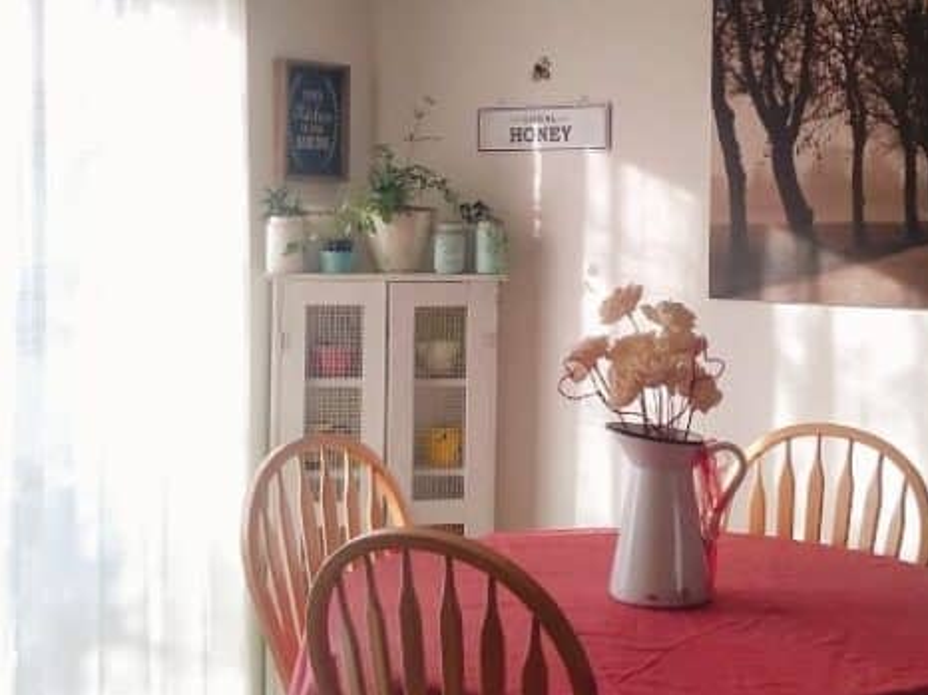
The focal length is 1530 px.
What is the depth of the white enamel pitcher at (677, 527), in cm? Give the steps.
Edge pixels: (676, 437), (676, 609)
True size ≈ 28.0 cm
Size in pixels = 609 − 437 = 172 px
Distance from the camera = focal length × true size ÷ size in pixels = 1530 × 28.0 ÷ 172 = 249.1 cm
